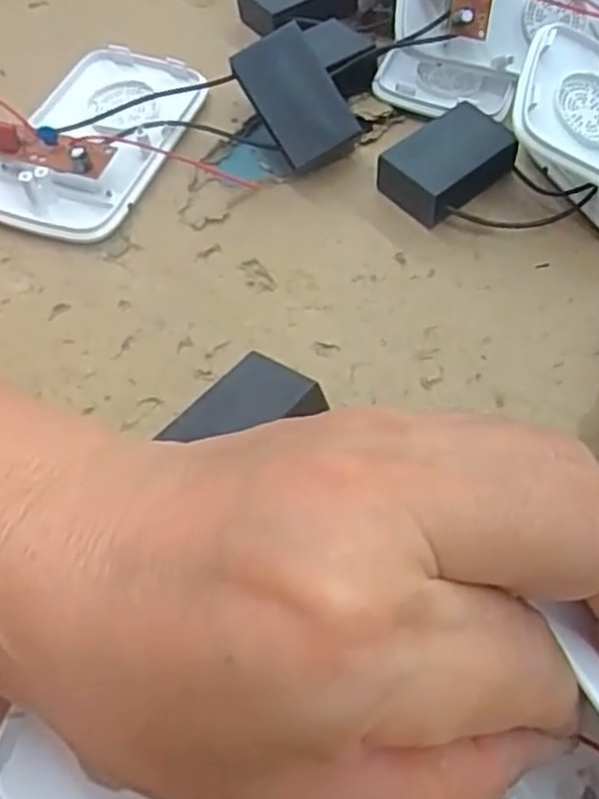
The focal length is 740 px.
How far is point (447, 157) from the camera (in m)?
0.269
